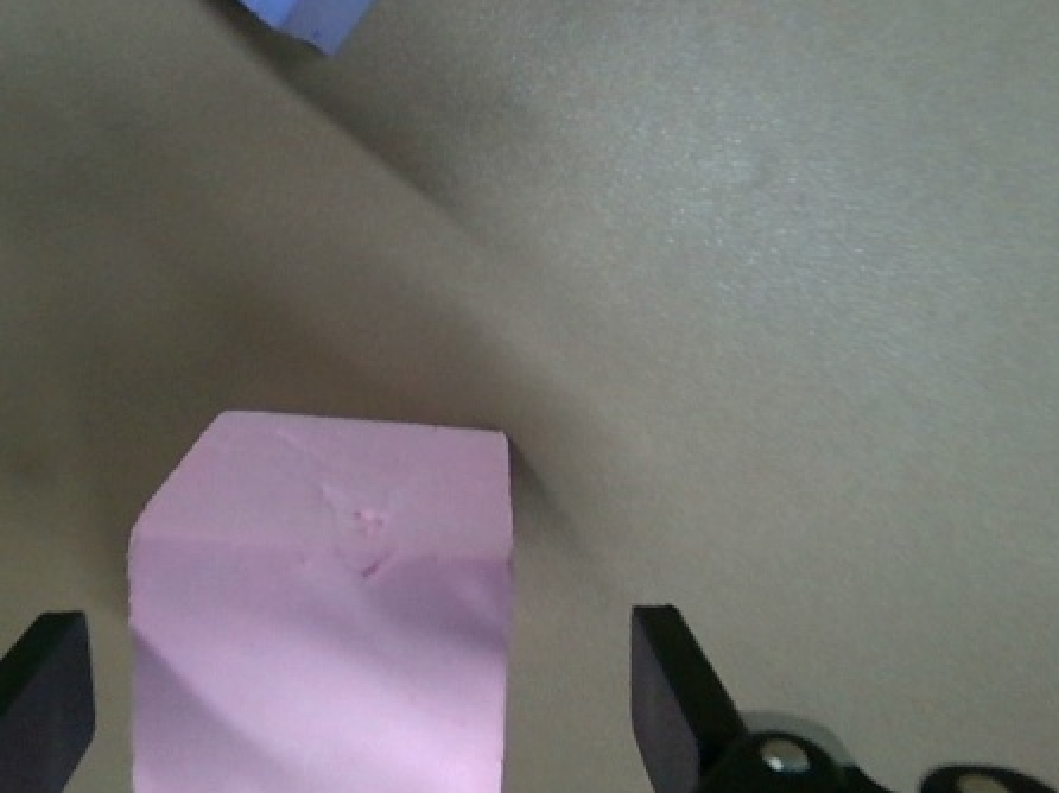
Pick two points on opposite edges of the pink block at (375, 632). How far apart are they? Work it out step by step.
Real size: about 5.8 cm
Edges: (134, 632), (509, 632)
Size in the image = 509 - 134 = 375 px
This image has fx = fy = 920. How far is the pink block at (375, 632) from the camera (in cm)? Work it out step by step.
Distance from the camera = focal length * real size / size in the image = 920 * 5.8 / 375 = 14.2 cm
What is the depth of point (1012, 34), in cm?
18.1
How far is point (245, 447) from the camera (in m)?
0.179
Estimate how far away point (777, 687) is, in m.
0.209
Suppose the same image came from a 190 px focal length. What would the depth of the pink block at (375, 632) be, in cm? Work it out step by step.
Distance from the camera = focal length * real size / size in the image = 190 * 5.8 / 375 = 2.9 cm
